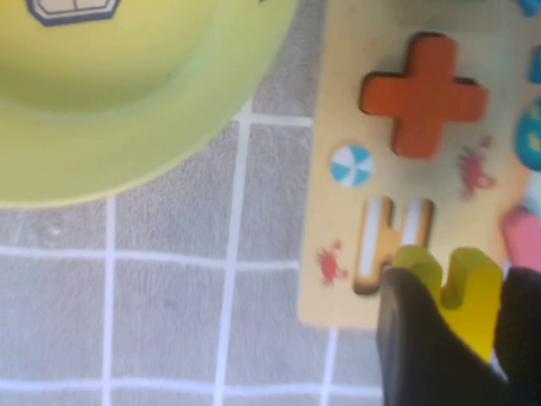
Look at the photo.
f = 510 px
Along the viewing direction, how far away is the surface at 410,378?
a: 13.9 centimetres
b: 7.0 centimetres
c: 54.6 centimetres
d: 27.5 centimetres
b: 7.0 centimetres
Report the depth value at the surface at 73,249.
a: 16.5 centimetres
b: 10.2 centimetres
a: 16.5 centimetres
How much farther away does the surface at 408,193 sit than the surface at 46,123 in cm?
2.2 centimetres
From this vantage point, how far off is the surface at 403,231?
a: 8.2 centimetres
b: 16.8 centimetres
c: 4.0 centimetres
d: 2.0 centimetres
b: 16.8 centimetres
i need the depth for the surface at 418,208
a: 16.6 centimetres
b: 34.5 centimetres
a: 16.6 centimetres
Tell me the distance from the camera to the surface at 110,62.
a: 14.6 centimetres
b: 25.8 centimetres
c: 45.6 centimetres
a: 14.6 centimetres
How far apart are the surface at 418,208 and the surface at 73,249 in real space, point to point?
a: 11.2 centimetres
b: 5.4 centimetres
a: 11.2 centimetres
